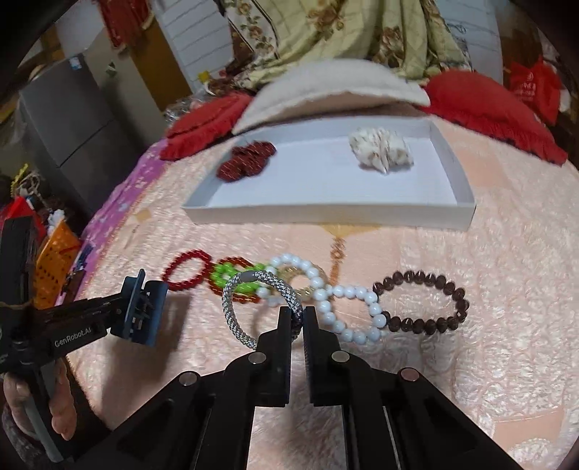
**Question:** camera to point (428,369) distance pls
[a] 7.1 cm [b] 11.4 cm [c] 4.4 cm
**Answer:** b

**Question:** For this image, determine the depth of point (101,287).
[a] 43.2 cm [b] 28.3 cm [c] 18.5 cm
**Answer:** b

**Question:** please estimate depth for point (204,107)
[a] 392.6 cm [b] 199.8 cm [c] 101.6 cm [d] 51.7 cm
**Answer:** d

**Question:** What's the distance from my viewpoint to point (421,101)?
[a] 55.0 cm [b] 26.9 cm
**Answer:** b

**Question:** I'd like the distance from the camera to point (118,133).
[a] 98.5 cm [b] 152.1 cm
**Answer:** a

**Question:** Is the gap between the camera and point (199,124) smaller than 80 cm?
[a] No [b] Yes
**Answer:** b

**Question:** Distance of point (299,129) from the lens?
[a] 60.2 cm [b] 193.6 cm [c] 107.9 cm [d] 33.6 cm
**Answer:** d

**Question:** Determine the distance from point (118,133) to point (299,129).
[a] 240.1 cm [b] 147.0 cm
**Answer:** b

